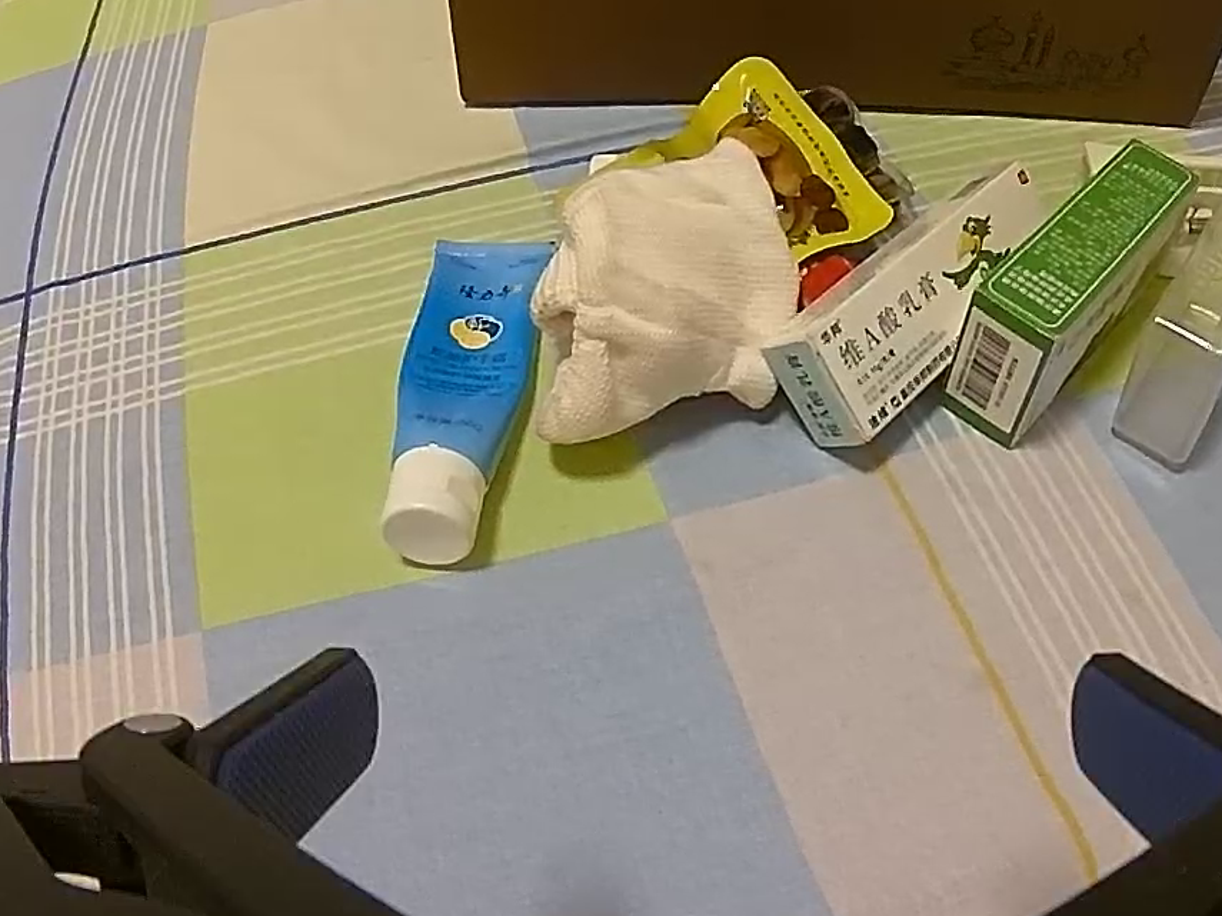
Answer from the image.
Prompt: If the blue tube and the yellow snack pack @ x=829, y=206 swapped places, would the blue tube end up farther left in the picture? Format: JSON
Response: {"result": "no"}

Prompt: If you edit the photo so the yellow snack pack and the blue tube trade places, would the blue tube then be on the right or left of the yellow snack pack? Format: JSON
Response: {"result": "right"}

